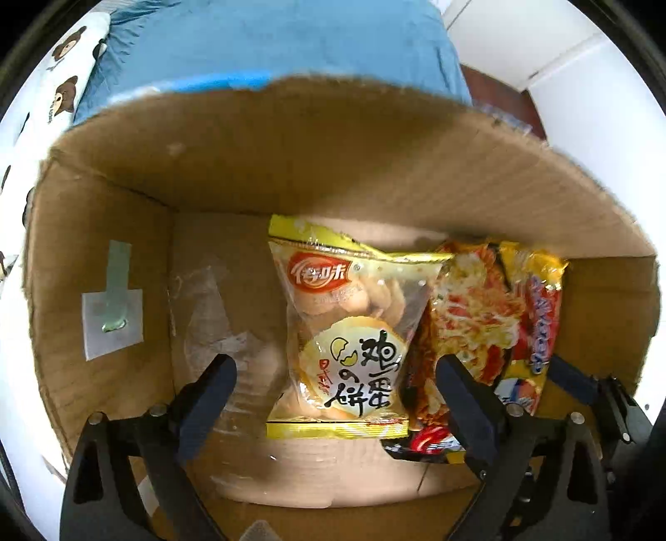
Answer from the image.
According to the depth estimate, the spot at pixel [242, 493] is 190 mm from the camera.
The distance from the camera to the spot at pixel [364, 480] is 210 mm.
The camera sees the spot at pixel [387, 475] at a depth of 214 mm.
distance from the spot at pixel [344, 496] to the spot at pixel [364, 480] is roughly 32 mm
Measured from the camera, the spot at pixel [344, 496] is 209 mm away.
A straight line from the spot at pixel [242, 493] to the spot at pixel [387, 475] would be 158 mm long.
